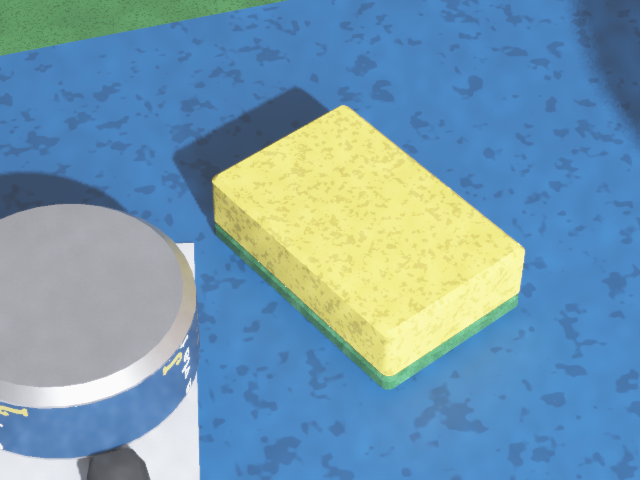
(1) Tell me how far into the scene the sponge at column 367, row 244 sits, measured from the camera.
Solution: 57.7 centimetres
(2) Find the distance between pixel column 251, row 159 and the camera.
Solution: 60.4 centimetres
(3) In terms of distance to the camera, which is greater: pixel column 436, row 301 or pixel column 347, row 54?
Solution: pixel column 347, row 54
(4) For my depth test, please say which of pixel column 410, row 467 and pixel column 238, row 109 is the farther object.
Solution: pixel column 238, row 109
